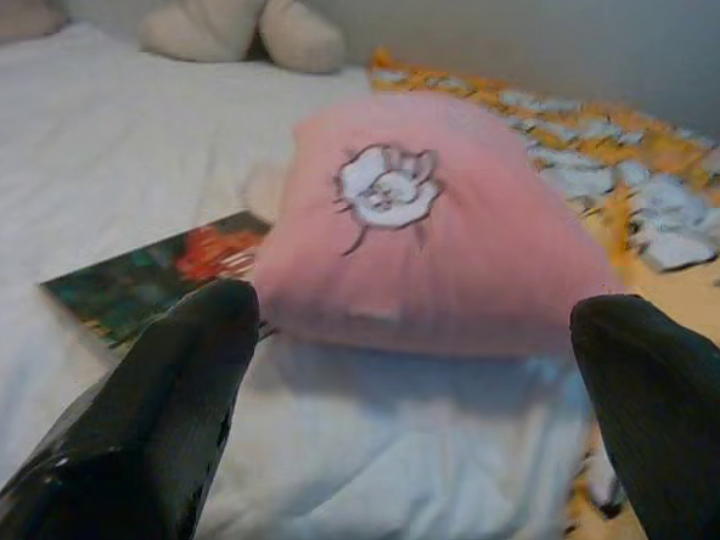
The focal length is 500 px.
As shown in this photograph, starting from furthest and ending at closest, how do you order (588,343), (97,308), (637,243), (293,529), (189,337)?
(637,243), (97,308), (293,529), (588,343), (189,337)

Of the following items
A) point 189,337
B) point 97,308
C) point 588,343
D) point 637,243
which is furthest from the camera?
point 637,243

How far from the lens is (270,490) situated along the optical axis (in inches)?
11.81

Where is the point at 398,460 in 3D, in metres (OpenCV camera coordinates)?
(0.025, 0.123, 0.321)

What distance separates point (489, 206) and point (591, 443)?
177mm

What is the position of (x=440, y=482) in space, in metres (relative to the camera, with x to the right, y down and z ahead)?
(0.053, 0.137, 0.320)

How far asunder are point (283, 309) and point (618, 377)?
23.1cm

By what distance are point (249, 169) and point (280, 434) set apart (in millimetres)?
402

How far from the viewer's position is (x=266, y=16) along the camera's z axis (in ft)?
3.67

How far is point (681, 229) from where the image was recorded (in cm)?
49.3

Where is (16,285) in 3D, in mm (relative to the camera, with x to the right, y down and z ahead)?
(-257, 11, 378)

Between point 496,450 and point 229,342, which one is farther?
point 496,450

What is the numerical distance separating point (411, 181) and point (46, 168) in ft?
1.48

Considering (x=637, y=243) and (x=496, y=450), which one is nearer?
(x=496, y=450)

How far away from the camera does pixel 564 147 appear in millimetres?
884

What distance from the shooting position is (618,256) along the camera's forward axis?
46.0 centimetres

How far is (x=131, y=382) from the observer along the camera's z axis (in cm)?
6.5

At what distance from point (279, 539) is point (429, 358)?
15.5cm

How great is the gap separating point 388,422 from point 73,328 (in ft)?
0.74

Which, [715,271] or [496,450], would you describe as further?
[715,271]

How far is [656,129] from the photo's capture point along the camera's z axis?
1091mm

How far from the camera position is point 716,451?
0.06 m

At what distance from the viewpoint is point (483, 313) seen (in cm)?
30.2
